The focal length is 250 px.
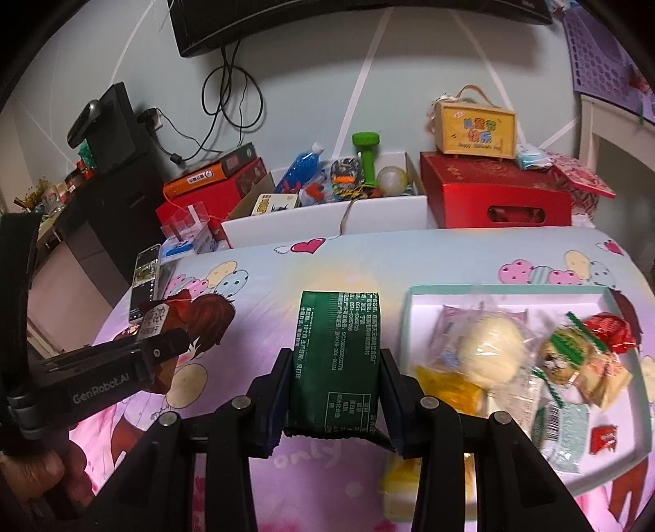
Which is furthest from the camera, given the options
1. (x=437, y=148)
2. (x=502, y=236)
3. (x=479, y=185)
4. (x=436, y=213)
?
(x=437, y=148)

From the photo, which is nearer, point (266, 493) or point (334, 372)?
point (334, 372)

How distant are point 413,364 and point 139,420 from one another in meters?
0.34

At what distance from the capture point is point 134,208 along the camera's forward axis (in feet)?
1.79

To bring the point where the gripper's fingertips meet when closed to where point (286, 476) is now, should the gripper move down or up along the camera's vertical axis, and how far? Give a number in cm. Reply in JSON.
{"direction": "down", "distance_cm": 12.6}

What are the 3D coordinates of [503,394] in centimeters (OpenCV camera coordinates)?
(13.9, 8.6, 15.6)

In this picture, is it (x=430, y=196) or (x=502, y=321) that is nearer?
(x=502, y=321)

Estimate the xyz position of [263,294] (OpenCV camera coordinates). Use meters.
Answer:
(-0.096, 0.007, 0.346)

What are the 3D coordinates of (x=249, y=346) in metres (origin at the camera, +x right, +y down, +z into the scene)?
(-0.098, 0.069, 0.285)

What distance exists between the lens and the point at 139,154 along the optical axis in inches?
20.79

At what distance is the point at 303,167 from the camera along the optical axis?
0.61 metres

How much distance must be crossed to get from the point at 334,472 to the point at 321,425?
0.12 m

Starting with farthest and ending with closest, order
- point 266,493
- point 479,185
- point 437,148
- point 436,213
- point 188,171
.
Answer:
1. point 188,171
2. point 437,148
3. point 436,213
4. point 479,185
5. point 266,493

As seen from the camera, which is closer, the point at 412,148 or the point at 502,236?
the point at 502,236

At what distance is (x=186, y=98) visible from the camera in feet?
1.71

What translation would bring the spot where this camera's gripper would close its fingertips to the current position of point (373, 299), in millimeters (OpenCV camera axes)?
(19, -31, -7)

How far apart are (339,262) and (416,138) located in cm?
47.4

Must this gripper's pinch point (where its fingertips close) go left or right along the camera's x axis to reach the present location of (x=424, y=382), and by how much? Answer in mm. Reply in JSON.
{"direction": "right", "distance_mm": 74}

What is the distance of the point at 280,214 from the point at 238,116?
1.406 ft

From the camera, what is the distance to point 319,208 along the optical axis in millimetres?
430

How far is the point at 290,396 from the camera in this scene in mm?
102

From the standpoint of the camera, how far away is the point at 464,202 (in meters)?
0.40

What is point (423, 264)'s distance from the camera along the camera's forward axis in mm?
328

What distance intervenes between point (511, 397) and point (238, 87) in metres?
0.86

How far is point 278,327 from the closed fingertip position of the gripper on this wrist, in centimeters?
18.2

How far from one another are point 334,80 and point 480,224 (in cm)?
50.7

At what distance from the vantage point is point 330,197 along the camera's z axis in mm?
561
